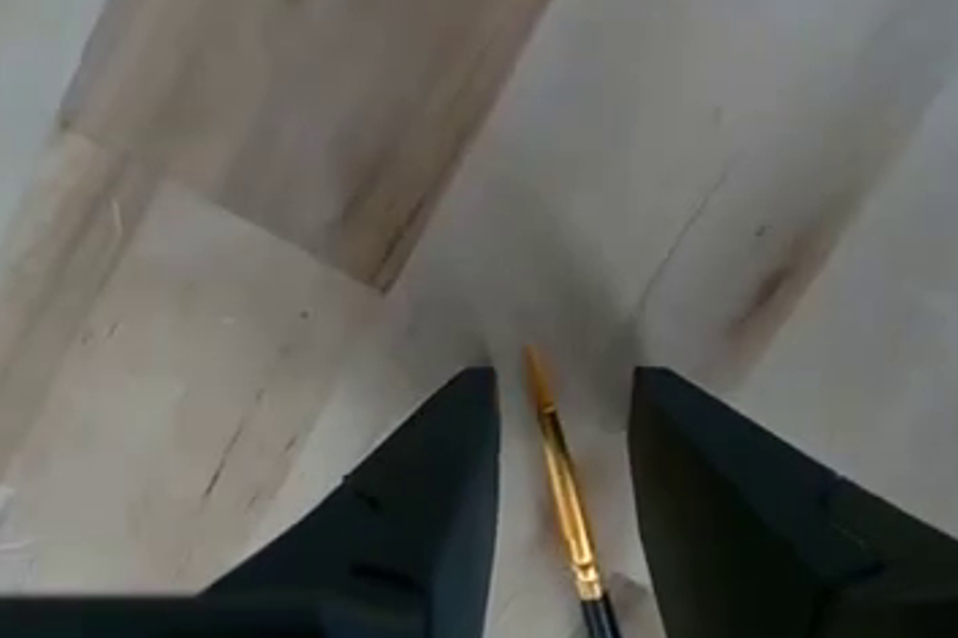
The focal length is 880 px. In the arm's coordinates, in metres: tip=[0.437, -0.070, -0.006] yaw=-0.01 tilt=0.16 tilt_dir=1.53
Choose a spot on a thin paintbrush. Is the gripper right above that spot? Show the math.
Thin paintbrush: at (573, 541)
Spot straight below the gripper: (574, 394)
Gap right in the picture: about 0.000 m
Gap up in the picture: about -0.020 m
Picture right, in the arm's axes = (cos(yaw), sin(yaw)) = (cos(-0.01), sin(-0.01)) = (1.000, -0.010)
Picture up, in the arm's axes = (-sin(yaw), cos(yaw)) = (0.010, 1.000)
Move = gap right * picture right + gap up * picture up = 0.000 * (1.000, -0.010) + (-0.020) * (0.010, 1.000) = (0.000, -0.020) m
Target = tip + move = (0.437, -0.070) + (0.000, -0.020) = (0.437, -0.090) m
Length of the move = sqrt(0.000^2 + (-0.020)^2) = 0.02000 m
Lined up (within 0.02 m)? 0.02000 >= 0.02, so no
